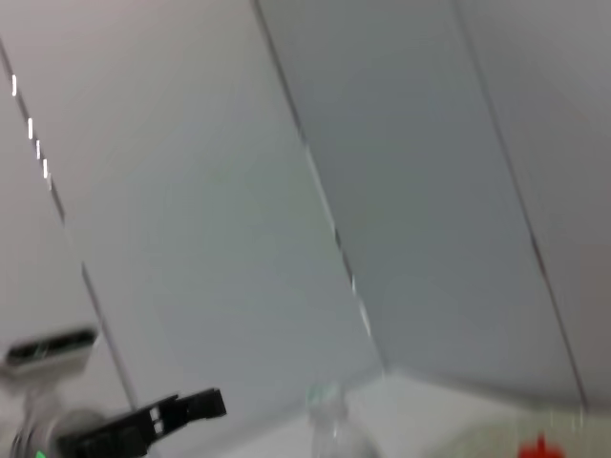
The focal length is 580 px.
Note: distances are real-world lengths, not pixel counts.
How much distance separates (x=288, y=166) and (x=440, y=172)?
1.044 ft

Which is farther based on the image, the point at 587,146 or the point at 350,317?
the point at 350,317

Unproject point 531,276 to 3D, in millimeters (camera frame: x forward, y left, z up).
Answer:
(702, -264, -55)

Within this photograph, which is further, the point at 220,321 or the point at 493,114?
the point at 220,321

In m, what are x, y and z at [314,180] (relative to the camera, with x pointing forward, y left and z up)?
(1.030, -0.005, 0.089)

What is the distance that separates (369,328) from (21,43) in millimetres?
728

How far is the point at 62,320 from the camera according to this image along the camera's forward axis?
33.26 inches

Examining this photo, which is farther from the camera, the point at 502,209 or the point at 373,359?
the point at 373,359

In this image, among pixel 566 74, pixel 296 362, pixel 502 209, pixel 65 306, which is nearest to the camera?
pixel 566 74

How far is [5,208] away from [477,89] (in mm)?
653

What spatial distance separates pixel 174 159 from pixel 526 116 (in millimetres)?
538

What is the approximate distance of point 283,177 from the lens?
3.286 ft

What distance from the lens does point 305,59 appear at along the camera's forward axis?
951 mm

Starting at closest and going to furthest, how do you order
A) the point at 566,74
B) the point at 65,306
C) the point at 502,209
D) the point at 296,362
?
the point at 566,74, the point at 502,209, the point at 65,306, the point at 296,362

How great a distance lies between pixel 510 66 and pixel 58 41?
641 mm

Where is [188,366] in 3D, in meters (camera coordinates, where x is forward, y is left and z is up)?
(0.922, 0.196, -0.217)

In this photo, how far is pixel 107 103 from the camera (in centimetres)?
88.4

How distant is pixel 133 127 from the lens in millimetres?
898

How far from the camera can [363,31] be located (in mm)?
807

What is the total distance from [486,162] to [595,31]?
0.20 meters

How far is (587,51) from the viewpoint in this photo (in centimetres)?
54.1

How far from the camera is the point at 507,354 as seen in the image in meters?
0.78

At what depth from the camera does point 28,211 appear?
83.1 cm
